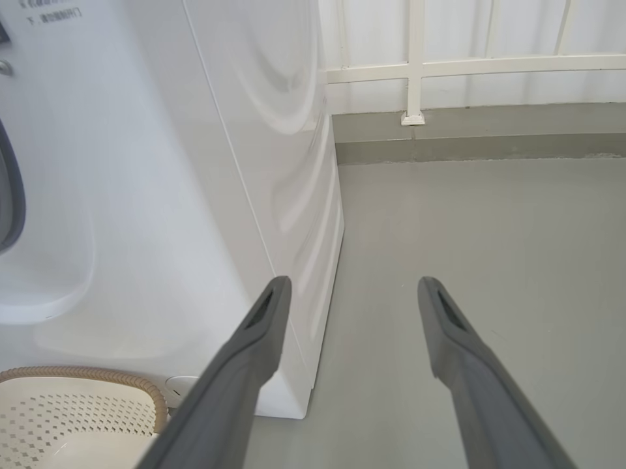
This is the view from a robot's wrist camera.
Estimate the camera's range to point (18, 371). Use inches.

It's roughly 16.1 in from the lens.

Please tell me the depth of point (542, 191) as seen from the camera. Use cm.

Maybe 77.9 cm.

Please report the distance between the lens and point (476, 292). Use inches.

Point (476, 292) sits about 22.0 in away.

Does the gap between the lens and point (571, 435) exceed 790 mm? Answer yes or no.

no

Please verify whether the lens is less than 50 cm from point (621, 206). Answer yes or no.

no

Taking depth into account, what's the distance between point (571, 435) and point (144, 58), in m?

~0.562 m

